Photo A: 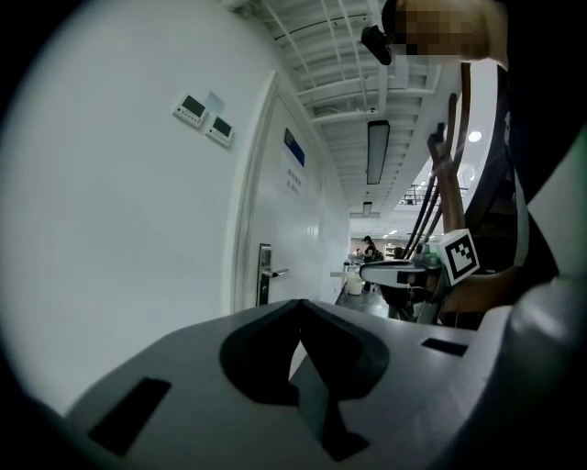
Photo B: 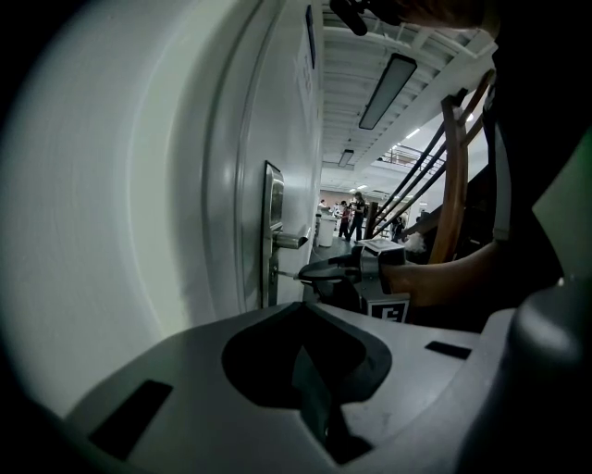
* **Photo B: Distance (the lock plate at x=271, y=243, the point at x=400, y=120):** 258.3 centimeters
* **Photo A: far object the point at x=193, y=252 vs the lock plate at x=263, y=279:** the lock plate at x=263, y=279
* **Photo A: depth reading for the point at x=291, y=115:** 78.8 centimeters
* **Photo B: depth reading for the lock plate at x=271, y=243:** 22.6 centimeters
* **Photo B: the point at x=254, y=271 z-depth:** 21.1 centimeters
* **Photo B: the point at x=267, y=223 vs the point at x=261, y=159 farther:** the point at x=267, y=223
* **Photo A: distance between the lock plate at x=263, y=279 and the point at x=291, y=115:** 104.0 centimeters
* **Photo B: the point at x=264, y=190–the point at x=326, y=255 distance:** 280.6 centimeters
